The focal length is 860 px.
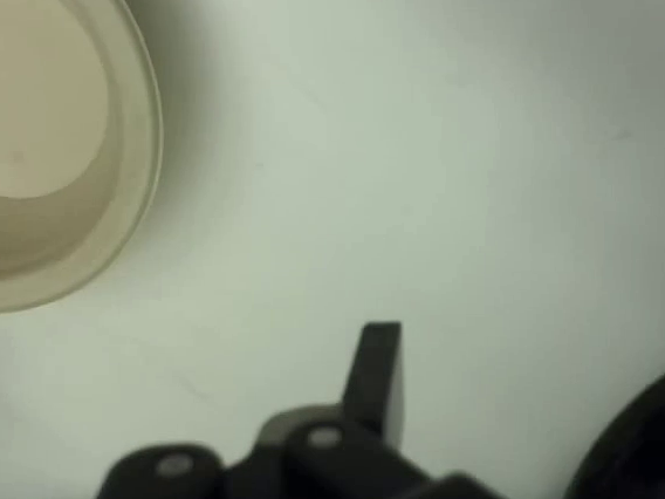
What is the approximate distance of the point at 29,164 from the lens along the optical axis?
14.38 inches

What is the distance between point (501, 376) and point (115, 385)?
0.169 meters

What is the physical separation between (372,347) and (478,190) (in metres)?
0.191

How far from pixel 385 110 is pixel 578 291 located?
0.338ft

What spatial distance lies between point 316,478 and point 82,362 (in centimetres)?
30.4

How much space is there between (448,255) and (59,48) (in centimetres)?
16.8

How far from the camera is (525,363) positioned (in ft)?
1.132

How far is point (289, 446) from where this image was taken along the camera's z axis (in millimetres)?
116

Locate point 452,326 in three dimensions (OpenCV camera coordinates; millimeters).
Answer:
(49, 31, 347)

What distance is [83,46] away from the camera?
1.123ft

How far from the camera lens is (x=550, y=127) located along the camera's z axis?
310mm

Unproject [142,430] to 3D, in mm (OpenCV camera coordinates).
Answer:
(-83, 80, 399)

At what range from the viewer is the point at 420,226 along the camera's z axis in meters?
0.336

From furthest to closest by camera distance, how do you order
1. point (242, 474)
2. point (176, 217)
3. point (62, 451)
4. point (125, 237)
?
point (62, 451) > point (176, 217) > point (125, 237) > point (242, 474)

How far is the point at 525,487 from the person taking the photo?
0.364 m

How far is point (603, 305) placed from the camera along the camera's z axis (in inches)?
12.93

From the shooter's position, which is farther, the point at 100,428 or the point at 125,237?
the point at 100,428

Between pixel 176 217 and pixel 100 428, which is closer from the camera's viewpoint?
pixel 176 217

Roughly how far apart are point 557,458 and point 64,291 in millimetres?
208

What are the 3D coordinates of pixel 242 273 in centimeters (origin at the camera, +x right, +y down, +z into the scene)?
(-3.6, 1.0, 36.1)

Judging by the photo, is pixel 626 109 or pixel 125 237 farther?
pixel 125 237

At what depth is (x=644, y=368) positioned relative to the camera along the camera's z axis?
33.3 centimetres

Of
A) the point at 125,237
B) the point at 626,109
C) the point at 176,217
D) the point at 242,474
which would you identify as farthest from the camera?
the point at 176,217
